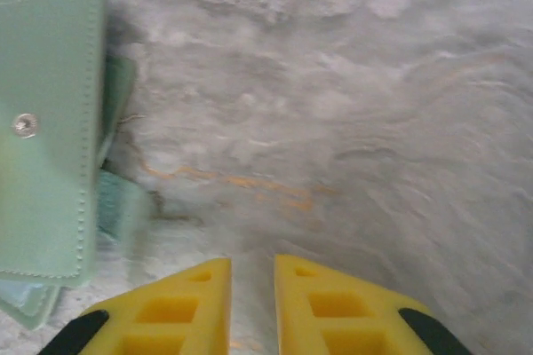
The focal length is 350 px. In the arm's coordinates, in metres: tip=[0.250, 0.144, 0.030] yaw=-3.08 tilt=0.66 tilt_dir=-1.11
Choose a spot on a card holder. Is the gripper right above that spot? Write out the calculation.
Card holder: pixel (41, 106)
Going straight down, the gripper lands at: (269, 262)
Error right in the image ≈ -0.079 m
Error up in the image ≈ 0.054 m
Image right, in the arm's axes = (cos(yaw), sin(yaw)) = (cos(-3.08), sin(-3.08)) = (-0.998, -0.062)
Image up, in the arm's axes = (-sin(yaw), cos(yaw)) = (0.062, -0.998)
Move = error right × image right + error up × image up = -0.079 × (-0.998, -0.062) + 0.054 × (0.062, -0.998) = (0.082, -0.049) m
Target = tip + move = (0.250, 0.144) + (0.082, -0.049) = (0.332, 0.095) m
Length of the move = √(0.082² + (-0.049)²) = 0.096 m
Lined up (within 0.02 m)? 0.096 ≥ 0.02, so no
